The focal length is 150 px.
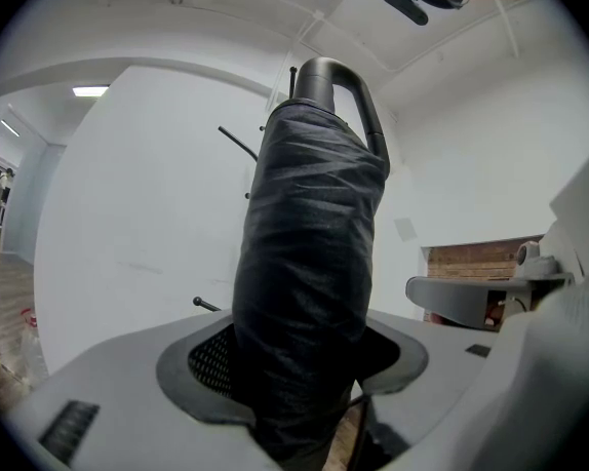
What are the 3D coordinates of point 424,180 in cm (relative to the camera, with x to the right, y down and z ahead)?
(133.0, -55.6, 125.1)

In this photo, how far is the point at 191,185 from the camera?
58.3 centimetres

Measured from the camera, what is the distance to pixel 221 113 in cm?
66.2

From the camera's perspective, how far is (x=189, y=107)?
1.900 feet

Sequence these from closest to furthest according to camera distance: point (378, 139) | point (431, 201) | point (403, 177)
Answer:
point (378, 139)
point (431, 201)
point (403, 177)

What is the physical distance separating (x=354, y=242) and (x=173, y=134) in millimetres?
915

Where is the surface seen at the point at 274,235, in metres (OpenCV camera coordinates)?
(-0.008, 0.000, 0.062)

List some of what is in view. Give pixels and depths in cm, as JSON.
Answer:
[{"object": "black folded umbrella", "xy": [311, 275], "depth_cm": 5.9}]

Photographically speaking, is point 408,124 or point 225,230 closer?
point 225,230

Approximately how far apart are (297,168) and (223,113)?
0.965 metres

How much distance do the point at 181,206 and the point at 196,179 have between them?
5.58 inches

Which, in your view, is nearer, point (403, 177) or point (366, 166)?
point (366, 166)

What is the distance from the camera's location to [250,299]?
0.213ft

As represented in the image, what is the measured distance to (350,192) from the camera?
64 millimetres

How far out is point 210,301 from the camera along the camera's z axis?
57.7 centimetres

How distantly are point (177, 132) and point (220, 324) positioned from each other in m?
0.898

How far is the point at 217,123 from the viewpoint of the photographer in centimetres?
64.9

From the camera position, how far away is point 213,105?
0.642 m
